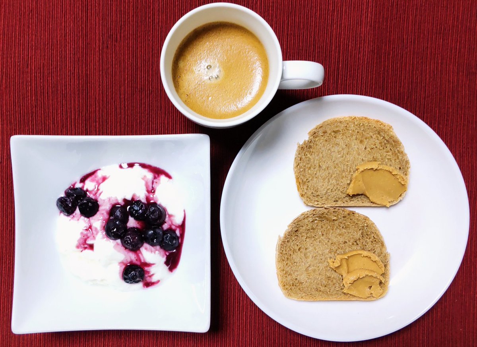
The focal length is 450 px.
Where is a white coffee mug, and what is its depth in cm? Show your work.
Pixel: (272, 49)
Endpoints: (165, 42), (322, 79)
Size in pixels = √((322 - 165)² + (79 - 42)²) = 161 px
Actual size ≈ 11.4 cm
Depth = focal length × actual size / size in pixels = 450 × 11.4 / 161 = 31.9 cm
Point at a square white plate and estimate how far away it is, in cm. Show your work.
Pixel: (97, 301)
Endpoints: (12, 163), (209, 318)
Size in pixels = √((209 - 12)² + (318 - 163)²) = 251 px
Actual size ≈ 20.1 cm
Depth = focal length × actual size / size in pixels = 450 × 20.1 / 251 = 36.0 cm
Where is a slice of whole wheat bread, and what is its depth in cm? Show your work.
Pixel: (343, 159)
Endpoints: (296, 183), (395, 134)
Size in pixels = √((395 - 296)² + (183 - 134)²) = 110 px
Actual size ≈ 9.1 cm
Depth = focal length × actual size / size in pixels = 450 × 9.1 / 110 = 37.2 cm
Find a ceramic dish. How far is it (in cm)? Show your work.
Pixel: (400, 224)
Endpoints: (222, 198), (464, 245)
Size in pixels = √((464 - 222)² + (245 - 198)²) = 247 px
Actual size ≈ 20.4 cm
Depth = focal length × actual size / size in pixels = 450 × 20.4 / 247 = 37.2 cm
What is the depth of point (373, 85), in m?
0.383
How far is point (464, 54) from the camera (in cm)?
38.5
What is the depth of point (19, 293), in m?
0.357
